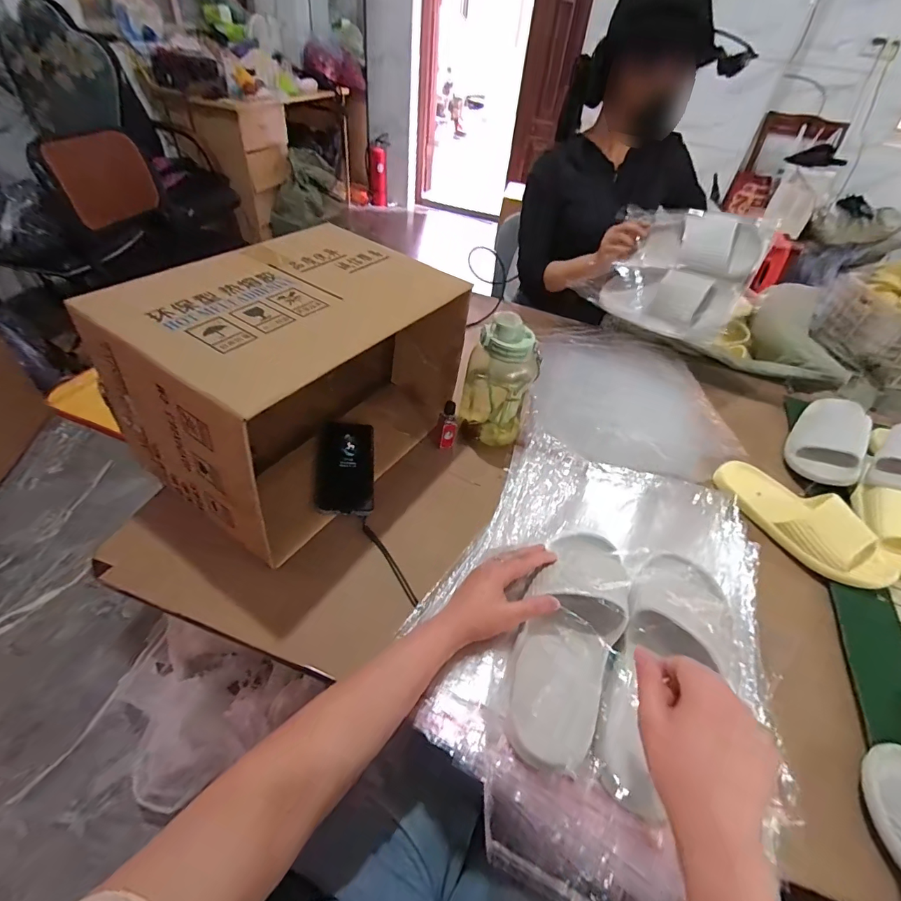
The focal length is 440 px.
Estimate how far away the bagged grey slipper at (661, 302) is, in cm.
88.4
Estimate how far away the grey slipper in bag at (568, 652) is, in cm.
49.1
